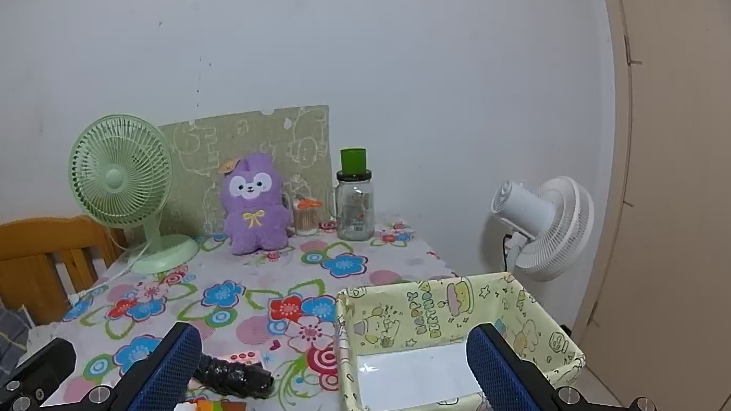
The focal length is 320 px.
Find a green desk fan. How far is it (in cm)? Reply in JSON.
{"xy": [120, 158], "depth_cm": 45.7}
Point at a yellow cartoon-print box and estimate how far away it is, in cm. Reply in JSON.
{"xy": [412, 315], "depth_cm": 32.0}
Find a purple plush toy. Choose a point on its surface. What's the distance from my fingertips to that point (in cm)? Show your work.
Where the fingertips would meet: pixel (335, 323), depth ~ 12.9 cm
Purple plush toy: pixel (258, 219), depth ~ 62.9 cm
Forward = object depth - fingertip depth = 62.9 - 12.9 = 50.0 cm
Right of the fingertips ~ -14.9 cm
Down from the fingertips ~ -6.7 cm
Distance = sqrt(forward**2 + right**2 + down**2) = sqrt(50.0**2 + (-14.9)**2 + (-6.7)**2) = 52.6 cm
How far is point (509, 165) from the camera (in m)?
0.816
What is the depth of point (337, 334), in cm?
25.9
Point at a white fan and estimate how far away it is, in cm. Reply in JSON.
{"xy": [550, 219], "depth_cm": 66.5}
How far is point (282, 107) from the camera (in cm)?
68.4
